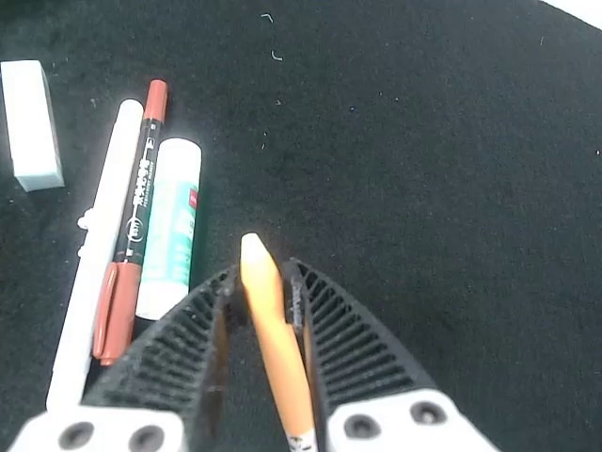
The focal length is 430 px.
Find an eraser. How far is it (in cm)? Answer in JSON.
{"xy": [29, 122], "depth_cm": 18.2}
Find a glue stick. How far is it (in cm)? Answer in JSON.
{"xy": [170, 226], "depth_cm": 17.8}
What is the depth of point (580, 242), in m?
0.26
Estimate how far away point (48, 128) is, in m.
0.18
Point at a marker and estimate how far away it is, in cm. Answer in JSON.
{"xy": [134, 221], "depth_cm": 18.2}
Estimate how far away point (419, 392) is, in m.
0.08
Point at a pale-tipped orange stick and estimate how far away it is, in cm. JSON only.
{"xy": [277, 347], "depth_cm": 13.0}
